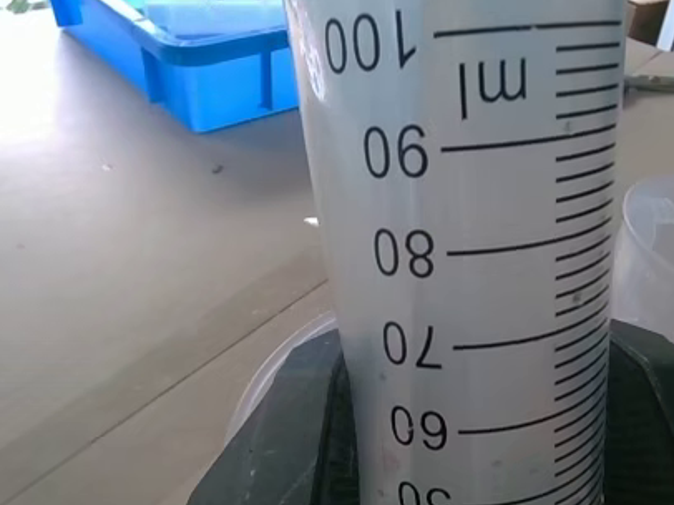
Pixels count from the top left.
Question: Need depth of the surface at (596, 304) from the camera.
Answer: around 67 millimetres

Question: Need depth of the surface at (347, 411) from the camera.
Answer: around 76 millimetres

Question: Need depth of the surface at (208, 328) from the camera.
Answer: around 260 millimetres

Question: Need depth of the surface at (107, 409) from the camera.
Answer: around 227 millimetres

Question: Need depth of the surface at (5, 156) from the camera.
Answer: around 366 millimetres

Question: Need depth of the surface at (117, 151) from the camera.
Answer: around 375 millimetres

